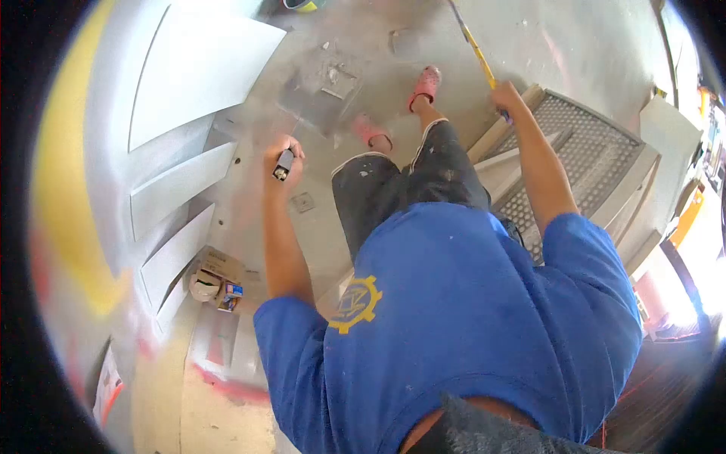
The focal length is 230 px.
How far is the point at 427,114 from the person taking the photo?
0.860 metres

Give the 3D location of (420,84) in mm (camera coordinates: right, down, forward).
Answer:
(164, -601, 949)

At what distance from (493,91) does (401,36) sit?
2.375 feet

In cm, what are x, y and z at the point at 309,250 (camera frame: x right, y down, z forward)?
(-51.2, 23.9, 150.6)

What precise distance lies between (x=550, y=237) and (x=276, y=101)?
3.793ft

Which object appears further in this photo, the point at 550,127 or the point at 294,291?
the point at 550,127

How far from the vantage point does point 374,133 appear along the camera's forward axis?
43.99 inches

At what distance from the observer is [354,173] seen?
0.723 meters

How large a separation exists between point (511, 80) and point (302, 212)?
149.6cm

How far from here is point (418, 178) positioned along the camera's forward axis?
59.7 centimetres

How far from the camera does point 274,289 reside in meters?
0.378

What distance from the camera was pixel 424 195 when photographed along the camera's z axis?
546 mm

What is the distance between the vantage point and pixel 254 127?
3.273 feet

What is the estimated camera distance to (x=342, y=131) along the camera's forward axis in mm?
1068

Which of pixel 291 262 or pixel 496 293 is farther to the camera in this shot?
pixel 291 262

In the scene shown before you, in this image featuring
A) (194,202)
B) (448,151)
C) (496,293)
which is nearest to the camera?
(496,293)

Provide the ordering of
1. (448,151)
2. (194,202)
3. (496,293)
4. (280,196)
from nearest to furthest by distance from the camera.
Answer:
(496,293), (280,196), (448,151), (194,202)

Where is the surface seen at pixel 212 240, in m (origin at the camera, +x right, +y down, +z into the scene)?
(-1.314, 0.196, 1.405)

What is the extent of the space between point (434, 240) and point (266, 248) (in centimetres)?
28.5

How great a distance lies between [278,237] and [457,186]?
407 millimetres

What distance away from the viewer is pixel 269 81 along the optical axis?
0.879 m

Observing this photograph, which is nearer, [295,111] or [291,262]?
[291,262]

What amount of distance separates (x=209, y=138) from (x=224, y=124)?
132 mm
